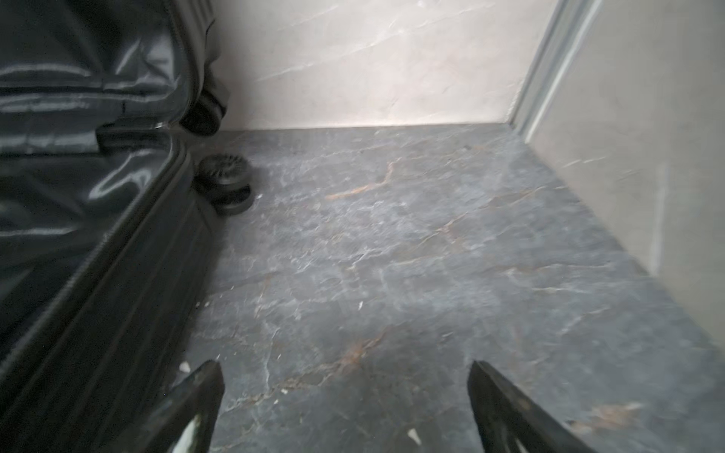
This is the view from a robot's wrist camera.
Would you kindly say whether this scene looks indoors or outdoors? Indoors
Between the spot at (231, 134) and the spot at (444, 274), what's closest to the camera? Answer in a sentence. Measured from the camera, the closer of the spot at (231, 134) and the spot at (444, 274) is the spot at (444, 274).
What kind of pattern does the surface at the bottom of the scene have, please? Marble-like veins
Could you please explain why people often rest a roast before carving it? Resting helps the meat keep more of its juices when it is cut.
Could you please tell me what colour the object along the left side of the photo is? It is black.
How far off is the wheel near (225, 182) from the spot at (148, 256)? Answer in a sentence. The distance from the spot at (148, 256) to the wheel near (225, 182) is 111 mm.
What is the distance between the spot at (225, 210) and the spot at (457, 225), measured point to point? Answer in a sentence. The segment joining the spot at (225, 210) and the spot at (457, 225) has a length of 247 mm.
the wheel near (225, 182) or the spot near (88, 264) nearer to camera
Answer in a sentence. Of the wheel near (225, 182) and the spot near (88, 264), the lower depth value goes to the spot near (88, 264).
